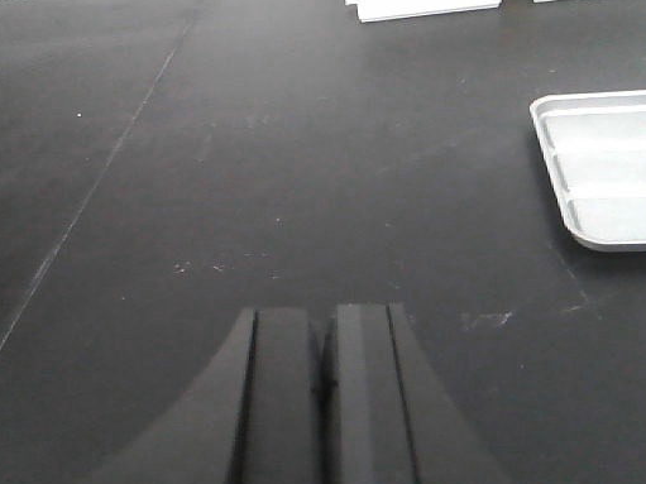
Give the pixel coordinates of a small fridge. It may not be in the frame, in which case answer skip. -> skip
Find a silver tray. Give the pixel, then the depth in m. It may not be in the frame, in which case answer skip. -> [645, 168], 0.34 m
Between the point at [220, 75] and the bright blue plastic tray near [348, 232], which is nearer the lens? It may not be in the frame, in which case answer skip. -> skip
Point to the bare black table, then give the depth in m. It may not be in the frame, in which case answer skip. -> [248, 168], 0.40 m
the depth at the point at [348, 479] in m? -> 0.08
